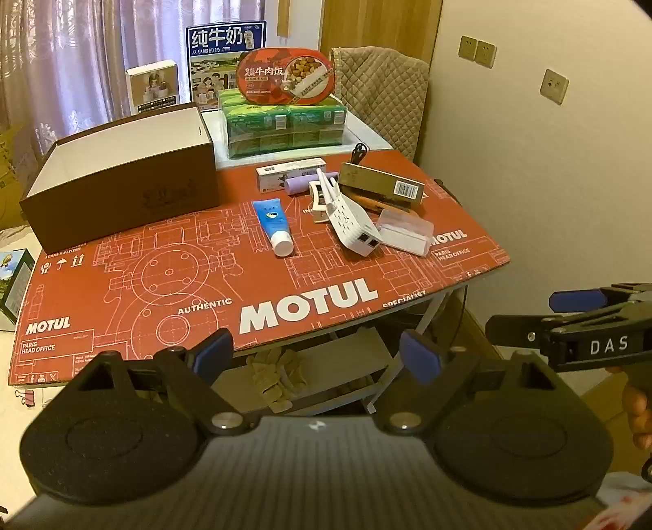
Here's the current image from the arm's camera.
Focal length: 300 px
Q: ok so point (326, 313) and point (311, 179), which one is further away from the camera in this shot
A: point (311, 179)
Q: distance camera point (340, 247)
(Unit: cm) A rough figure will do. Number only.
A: 44
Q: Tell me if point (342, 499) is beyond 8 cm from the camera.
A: No.
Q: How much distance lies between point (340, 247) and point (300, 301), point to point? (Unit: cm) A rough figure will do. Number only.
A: 11
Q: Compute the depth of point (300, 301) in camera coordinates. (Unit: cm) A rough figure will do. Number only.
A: 37
